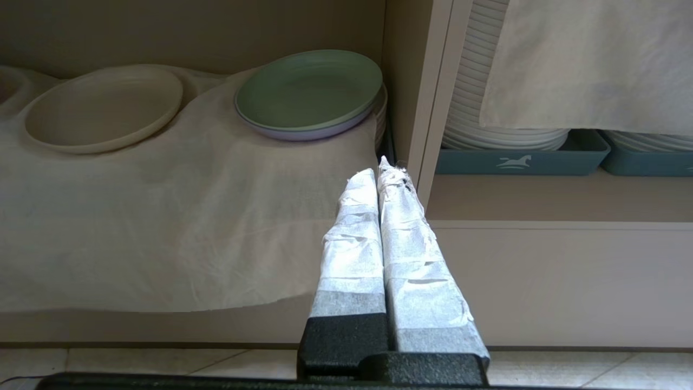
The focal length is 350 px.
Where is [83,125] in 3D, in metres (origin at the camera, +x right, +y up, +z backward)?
(-0.338, 0.088, -0.437)

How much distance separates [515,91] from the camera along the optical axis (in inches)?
14.62

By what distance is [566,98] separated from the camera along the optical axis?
0.39 metres

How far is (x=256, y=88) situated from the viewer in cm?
45.2

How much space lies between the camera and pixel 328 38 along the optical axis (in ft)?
1.93

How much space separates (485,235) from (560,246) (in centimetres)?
10.0

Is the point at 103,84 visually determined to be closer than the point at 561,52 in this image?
No

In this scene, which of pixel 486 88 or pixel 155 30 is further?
pixel 155 30

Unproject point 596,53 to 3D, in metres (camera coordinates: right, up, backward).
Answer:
(0.249, 0.144, -0.351)

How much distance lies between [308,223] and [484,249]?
0.697 feet

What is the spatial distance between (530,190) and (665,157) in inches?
7.50

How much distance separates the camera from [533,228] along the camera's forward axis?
0.40 m

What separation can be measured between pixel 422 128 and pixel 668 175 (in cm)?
39.4

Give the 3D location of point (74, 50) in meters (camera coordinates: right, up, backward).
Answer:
(-0.488, 0.258, -0.613)

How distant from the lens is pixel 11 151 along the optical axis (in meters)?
0.40

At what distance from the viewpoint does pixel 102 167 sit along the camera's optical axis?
1.280 ft

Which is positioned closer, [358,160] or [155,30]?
[358,160]

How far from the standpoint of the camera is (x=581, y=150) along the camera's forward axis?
0.45 metres

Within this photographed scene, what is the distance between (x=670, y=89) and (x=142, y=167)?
23.45 inches

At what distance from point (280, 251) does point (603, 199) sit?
15.86 inches

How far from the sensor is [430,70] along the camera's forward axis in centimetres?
28.2
